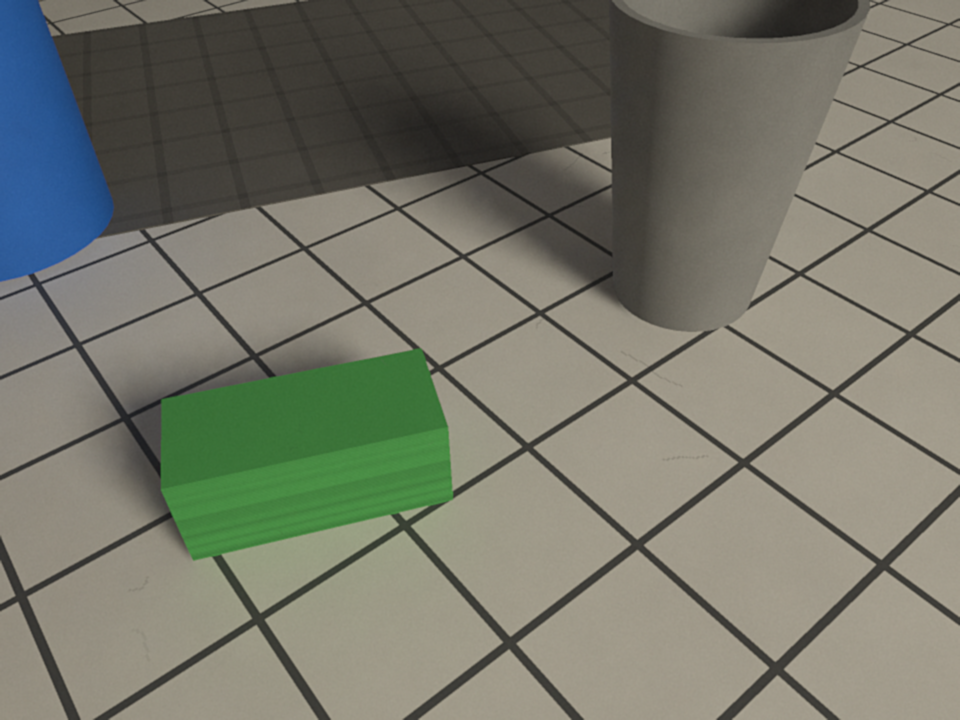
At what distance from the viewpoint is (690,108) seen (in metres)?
0.225

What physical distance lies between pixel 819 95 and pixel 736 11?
58 millimetres

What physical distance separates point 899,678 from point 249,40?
0.457m

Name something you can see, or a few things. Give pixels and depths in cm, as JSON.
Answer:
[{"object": "block", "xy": [304, 452], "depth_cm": 20.8}]

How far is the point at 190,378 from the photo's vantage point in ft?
0.899

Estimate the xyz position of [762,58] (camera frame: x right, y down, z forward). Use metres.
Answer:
(0.072, -0.077, 0.210)

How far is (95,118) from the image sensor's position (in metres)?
0.414

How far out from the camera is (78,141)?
1.045 feet

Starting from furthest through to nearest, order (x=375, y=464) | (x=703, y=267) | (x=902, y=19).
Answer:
(x=902, y=19) → (x=703, y=267) → (x=375, y=464)

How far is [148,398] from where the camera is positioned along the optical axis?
0.268 metres

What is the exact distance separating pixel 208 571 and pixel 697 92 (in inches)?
7.23

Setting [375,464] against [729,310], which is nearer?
[375,464]

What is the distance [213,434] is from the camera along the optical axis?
8.41 inches

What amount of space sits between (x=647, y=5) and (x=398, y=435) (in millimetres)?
158

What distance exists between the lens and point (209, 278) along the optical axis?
0.315m

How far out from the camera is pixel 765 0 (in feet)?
0.853

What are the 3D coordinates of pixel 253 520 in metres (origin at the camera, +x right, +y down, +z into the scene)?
(-0.060, 0.043, 0.217)

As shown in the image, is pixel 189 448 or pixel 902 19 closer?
pixel 189 448
